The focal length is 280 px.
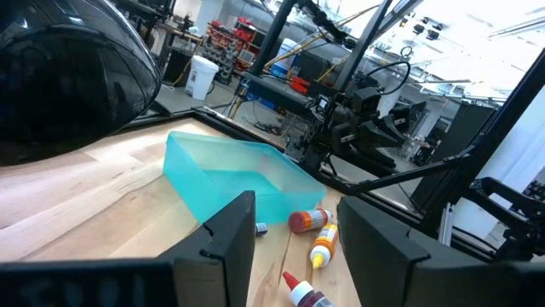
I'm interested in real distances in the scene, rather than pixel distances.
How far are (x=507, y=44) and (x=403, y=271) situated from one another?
4.772 m

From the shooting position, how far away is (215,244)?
0.213 feet

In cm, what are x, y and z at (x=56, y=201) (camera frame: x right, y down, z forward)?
(-20.7, 4.1, 25.9)

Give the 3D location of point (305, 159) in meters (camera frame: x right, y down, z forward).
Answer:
(0.070, 0.004, 0.639)

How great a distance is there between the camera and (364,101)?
1.795 feet

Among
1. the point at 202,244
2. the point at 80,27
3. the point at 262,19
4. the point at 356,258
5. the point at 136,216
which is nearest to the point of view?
the point at 202,244

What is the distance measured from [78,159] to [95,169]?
2.6cm

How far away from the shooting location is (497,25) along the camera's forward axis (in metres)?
3.476

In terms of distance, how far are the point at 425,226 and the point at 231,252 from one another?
67.8 centimetres

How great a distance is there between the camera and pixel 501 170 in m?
2.633

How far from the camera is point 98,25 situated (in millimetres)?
177

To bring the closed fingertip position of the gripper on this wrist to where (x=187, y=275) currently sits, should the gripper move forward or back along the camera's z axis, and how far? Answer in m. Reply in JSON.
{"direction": "back", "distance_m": 0.068}

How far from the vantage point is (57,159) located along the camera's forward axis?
30.7 centimetres

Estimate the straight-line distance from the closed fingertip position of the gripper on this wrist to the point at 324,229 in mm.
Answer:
295

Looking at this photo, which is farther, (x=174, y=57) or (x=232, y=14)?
(x=232, y=14)

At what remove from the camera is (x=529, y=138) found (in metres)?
2.482

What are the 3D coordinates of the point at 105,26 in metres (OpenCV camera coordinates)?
(-0.112, -0.087, 0.180)

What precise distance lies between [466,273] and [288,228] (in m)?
0.337

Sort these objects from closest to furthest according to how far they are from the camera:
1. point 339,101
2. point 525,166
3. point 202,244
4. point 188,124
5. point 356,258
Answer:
point 202,244
point 356,258
point 188,124
point 339,101
point 525,166

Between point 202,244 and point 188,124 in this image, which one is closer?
point 202,244

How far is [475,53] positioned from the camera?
370.1cm

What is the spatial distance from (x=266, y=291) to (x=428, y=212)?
1.742 feet

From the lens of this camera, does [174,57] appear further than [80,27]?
Yes

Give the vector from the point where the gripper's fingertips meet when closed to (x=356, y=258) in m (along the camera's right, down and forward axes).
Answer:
(0.016, 0.014, -0.020)

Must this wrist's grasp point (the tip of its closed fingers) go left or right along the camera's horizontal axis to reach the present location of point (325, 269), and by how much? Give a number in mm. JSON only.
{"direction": "right", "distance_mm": 52}

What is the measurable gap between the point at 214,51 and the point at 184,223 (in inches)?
139.33

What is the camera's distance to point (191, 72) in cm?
298.9
